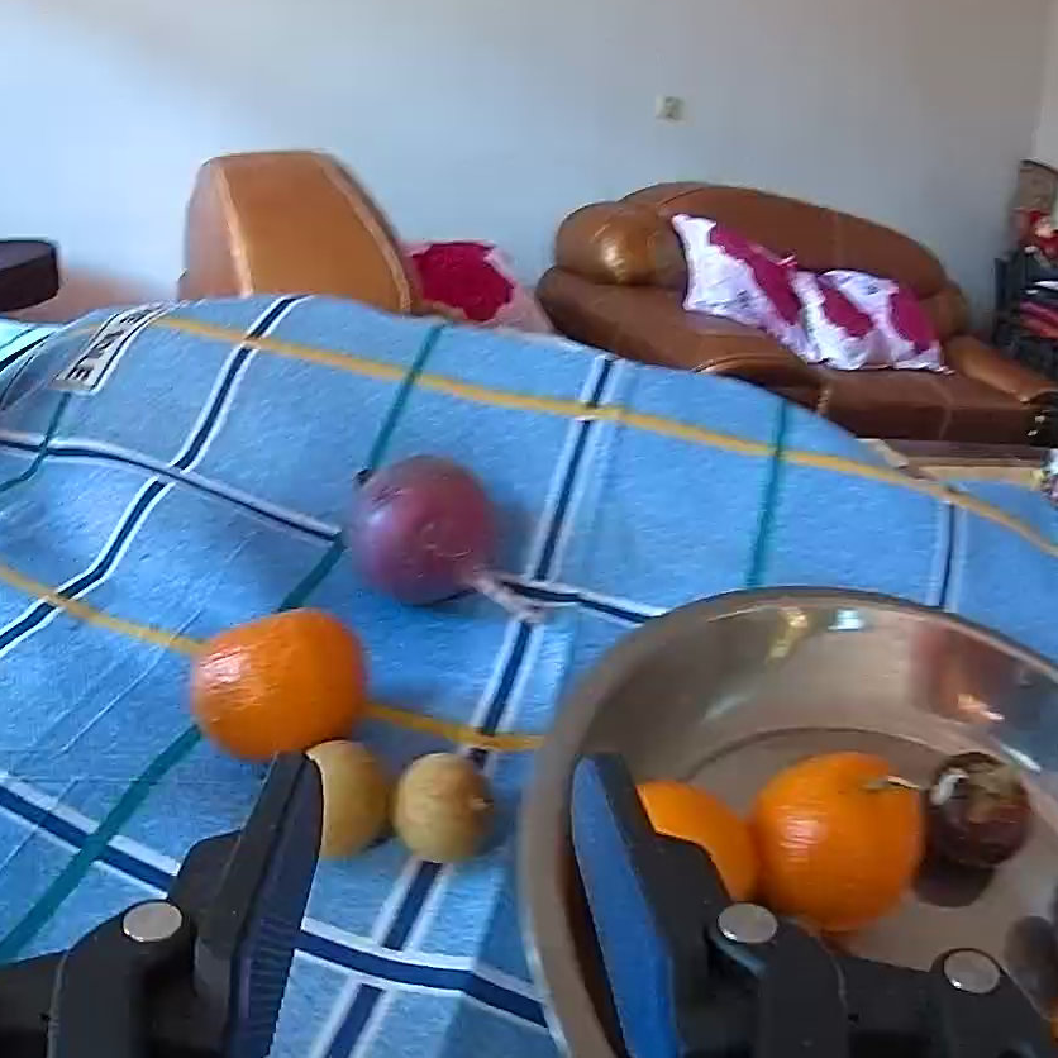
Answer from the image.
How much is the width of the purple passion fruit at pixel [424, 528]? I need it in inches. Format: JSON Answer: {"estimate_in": 2.0}
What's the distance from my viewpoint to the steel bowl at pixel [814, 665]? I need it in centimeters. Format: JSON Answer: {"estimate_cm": 23.6}
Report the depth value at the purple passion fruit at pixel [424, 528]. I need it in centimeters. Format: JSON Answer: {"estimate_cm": 25.3}
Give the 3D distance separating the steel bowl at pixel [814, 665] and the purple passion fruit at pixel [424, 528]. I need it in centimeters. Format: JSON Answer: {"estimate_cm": 13.7}
